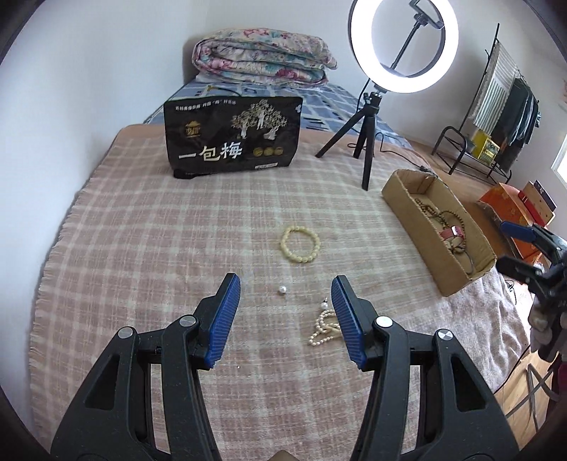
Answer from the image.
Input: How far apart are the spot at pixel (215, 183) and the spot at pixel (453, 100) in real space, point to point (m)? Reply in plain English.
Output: Roughly 2.464 m in a straight line.
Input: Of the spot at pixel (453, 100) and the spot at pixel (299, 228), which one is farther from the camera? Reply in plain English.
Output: The spot at pixel (453, 100) is farther.
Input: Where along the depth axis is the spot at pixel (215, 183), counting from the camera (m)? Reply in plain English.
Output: About 0.365 m.
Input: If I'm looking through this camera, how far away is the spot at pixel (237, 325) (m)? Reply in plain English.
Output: I'd estimate 0.220 m.
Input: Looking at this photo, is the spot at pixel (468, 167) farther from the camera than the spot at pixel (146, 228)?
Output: yes
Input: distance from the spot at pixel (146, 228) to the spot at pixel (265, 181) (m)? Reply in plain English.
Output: It comes to 0.221 m.
